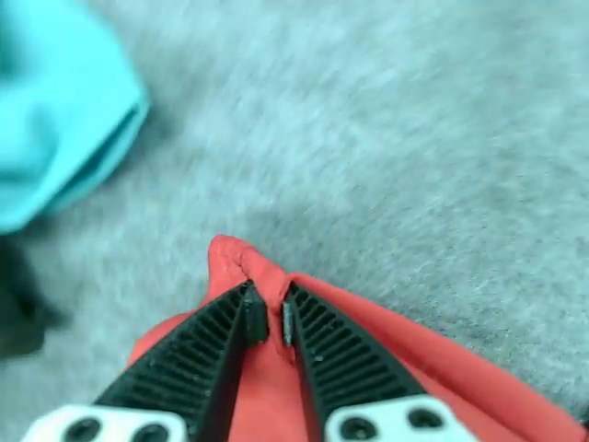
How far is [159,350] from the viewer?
0.093 meters

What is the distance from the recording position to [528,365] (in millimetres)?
181

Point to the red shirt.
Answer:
[230, 261]

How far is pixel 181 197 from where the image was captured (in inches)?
5.97

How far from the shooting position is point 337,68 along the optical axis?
15.0 cm

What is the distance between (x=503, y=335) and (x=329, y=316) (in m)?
0.109

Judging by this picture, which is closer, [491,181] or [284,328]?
[284,328]

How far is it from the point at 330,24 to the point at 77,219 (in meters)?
0.112

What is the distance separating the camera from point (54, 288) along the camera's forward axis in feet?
0.499

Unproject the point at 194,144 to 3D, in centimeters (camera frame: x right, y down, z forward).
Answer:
(-3.2, -2.6, 14.9)

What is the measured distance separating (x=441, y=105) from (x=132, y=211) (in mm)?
120

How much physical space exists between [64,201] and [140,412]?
85mm

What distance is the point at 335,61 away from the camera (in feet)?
0.491

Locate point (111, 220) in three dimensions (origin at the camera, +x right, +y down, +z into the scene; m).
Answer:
(-0.062, 0.001, 0.150)

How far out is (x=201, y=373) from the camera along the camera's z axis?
0.289 ft

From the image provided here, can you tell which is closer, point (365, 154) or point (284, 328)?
point (284, 328)

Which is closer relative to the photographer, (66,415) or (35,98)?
(66,415)

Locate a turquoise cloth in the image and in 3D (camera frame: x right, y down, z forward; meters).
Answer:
(55, 110), at (-0.073, -0.034, 0.135)

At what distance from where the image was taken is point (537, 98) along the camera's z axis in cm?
16.1
